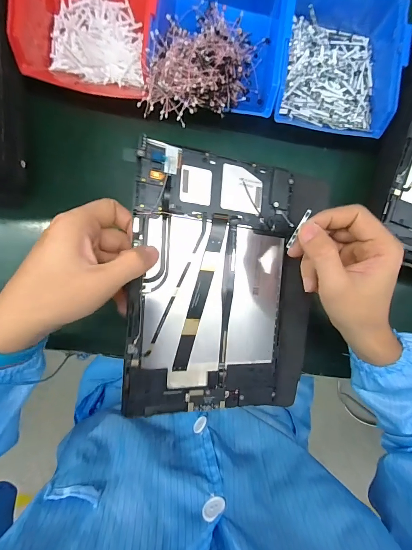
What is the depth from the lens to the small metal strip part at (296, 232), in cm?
25.6
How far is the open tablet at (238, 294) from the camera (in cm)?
29.2
